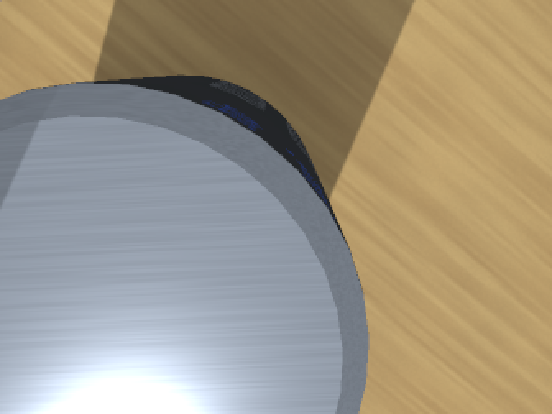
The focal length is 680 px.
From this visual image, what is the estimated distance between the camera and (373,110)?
194 mm

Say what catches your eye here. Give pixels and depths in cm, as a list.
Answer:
- can [107, 293]: 8.9 cm

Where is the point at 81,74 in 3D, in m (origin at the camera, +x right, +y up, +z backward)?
(-0.056, 0.038, -0.191)

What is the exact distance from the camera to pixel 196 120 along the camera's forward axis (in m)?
0.09

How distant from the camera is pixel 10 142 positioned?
85 millimetres

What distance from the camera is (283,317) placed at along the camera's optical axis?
0.295ft

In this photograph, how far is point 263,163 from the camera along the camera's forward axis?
88 mm

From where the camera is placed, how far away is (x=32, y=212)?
0.09 m

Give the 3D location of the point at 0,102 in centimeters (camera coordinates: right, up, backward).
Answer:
(-3.6, 1.4, -8.8)

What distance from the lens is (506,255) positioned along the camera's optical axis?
0.665ft

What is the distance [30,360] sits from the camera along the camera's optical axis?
0.09 m
